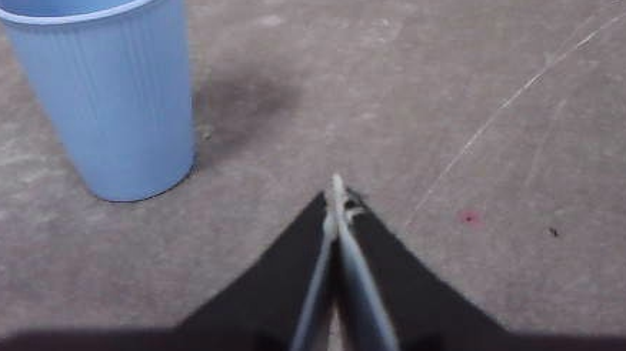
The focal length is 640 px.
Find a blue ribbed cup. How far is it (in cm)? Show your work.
Pixel: (92, 20)
Opposite edges: (30, 81), (188, 68)
Size in pixels = sqrt((188 - 30)^2 + (81 - 68)^2) = 159 px
True size ≈ 6.8 cm
Depth = focal length * true size / size in pixels = 640 * 6.8 / 159 = 27.4 cm
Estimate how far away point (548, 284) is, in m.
0.263
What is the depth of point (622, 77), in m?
0.383
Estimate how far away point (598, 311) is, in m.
0.250
